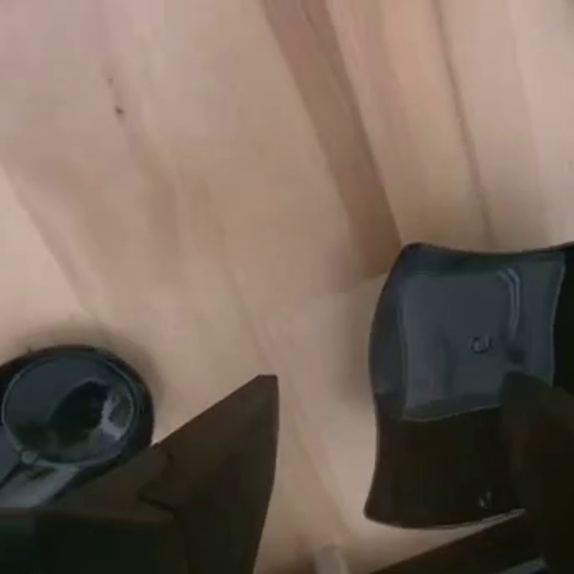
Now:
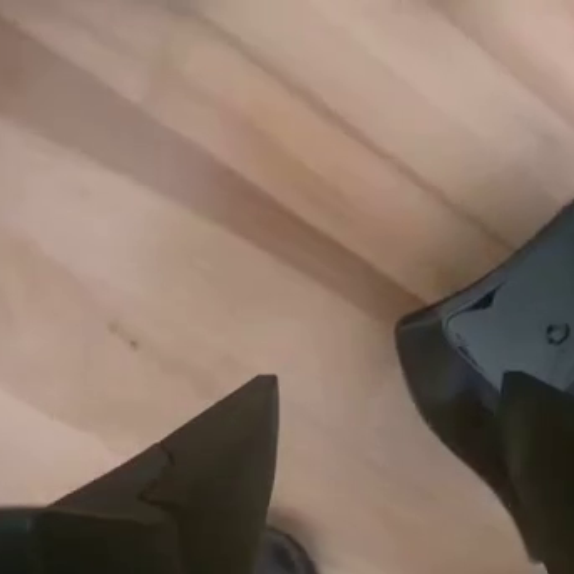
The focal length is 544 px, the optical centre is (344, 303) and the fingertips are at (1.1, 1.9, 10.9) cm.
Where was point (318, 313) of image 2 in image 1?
[311, 200]
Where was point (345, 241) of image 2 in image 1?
[378, 155]
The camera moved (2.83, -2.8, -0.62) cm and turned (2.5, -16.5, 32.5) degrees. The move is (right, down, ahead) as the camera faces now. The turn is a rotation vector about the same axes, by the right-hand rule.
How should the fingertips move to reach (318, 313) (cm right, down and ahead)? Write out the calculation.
In image 1: (311, 200)
Lens distortion: small
With the camera's turn undone = (311, 200) rotated by (-2.5, 16.5, -32.5) degrees = (416, 213)
Shift in y = 213 - 313 = -100 px
Pixels from centre = 213 - 303 = -90 px
Depth = (focal length · move down - pixels from centre · move ahead) / shift = (544 · (-2.8) - (-90) · (-0.62)) / (-100) = (-1523.2 - 55.8) / (-100) = -1579 / (-100) = 15.8 cm
Right of the camera = (x - centre x) · depth / focal length = (318 - 344) · 15.8 / 544 = -0.8 cm
Down from the camera = (y - centre y) · depth / focal length = (313 - 303) · 15.8 / 544 = 0.3 cm
Offset = (right, down, depth) - fingertips = (-0.8, 0.3, 15.8) - (1.1, 1.9, 10.9) = (-1.9, -1.6, 4.9) cm
If I closed now, would that point be between the fingertips? no
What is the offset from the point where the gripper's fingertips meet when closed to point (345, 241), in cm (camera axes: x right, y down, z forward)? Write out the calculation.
In image 1: (378, 155)
Lens distortion: small
With the camera's turn undone = (378, 155) rotated by (-2.5, 16.5, -32.5) degrees = (449, 135)
Shift in y = 135 - 241 = -106 px
Pixels from centre = 135 - 303 = -168 px
Depth = (focal length · move down - pixels from centre · move ahead) / shift = (544 · (-2.8) - (-168) · (-0.62)) / (-106) = (-1523.2 - 104.16) / (-106) = -1627.36 / (-106) = 15.4 cm
Right of the camera = (x - centre x) · depth / focal length = (345 - 344) · 15.4 / 544 = 0.0 cm
Down from the camera = (y - centre y) · depth / focal length = (241 - 303) · 15.4 / 544 = -1.8 cm
Offset = (right, down, depth) - fingertips = (0.0, -1.8, 15.4) - (1.1, 1.9, 10.9) = (-1.1, -3.7, 4.5) cm
If I closed now, would that point be between the fingertips? no
